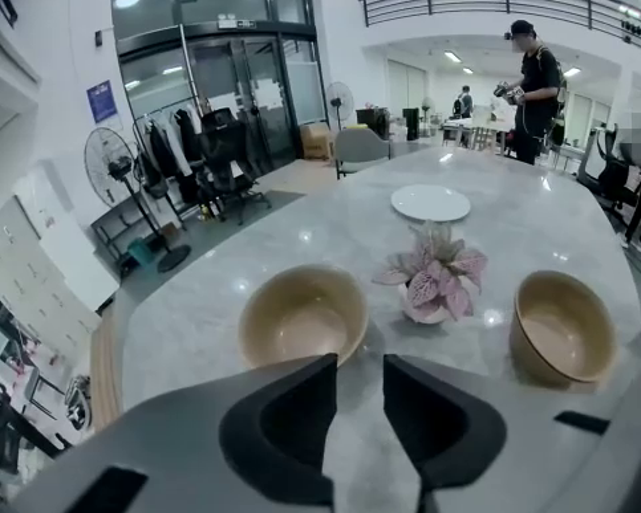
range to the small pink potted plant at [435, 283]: 134 mm.
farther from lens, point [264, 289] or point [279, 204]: Point [279, 204].
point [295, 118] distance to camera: 3525 mm.
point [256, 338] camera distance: 177 mm.
